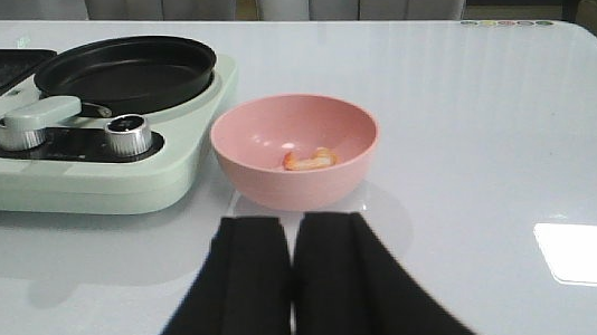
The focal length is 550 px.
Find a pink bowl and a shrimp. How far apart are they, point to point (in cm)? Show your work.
Pink bowl: pixel (253, 135), depth ≈ 47.1 cm
Shrimp: pixel (324, 158), depth ≈ 45.0 cm
Offset across the image ≈ 6.2 cm
Depth offset = 47.1 - 45.0 = 2.1 cm
Distance = √(offset across the image² + depth offset²) = √(6.2² + 2.1²) = 6.5 cm
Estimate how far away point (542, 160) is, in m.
0.491
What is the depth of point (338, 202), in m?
0.438
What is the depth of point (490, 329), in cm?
32.2
